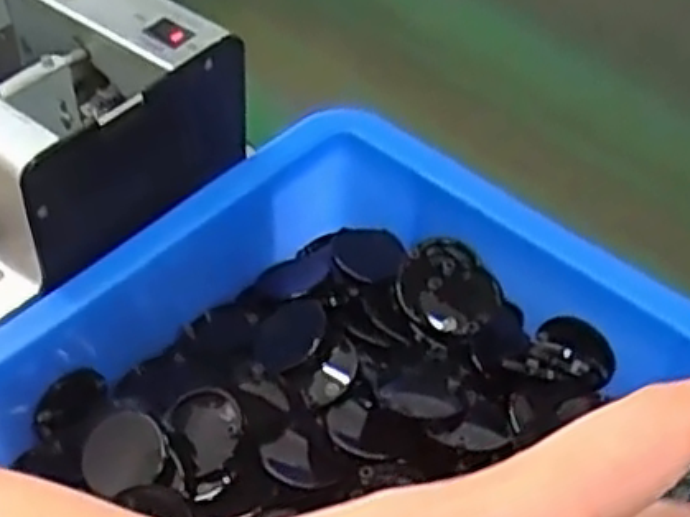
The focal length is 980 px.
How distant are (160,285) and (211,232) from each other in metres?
0.034

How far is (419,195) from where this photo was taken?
496 mm

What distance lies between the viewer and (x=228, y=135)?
1.527 feet

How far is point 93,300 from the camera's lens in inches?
16.33

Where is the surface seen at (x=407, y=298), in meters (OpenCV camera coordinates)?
(0.028, 0.020, 0.469)

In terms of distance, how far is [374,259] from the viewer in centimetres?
50.1

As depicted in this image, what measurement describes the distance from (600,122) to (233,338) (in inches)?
12.97

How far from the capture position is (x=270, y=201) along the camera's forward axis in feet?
1.556

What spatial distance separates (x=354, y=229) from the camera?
0.508 m

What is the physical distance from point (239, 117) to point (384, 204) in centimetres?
8.6

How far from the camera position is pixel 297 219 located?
49.6 centimetres

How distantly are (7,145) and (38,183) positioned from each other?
0.035 meters

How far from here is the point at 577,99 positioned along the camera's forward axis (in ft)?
2.257

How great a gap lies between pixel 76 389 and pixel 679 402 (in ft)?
0.957

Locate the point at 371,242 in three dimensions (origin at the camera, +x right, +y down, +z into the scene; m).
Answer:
(0.012, -0.007, 0.507)

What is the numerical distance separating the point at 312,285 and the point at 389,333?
50mm

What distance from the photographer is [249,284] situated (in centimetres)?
49.7

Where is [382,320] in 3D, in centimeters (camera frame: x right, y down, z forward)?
(1.7, 2.9, 46.2)
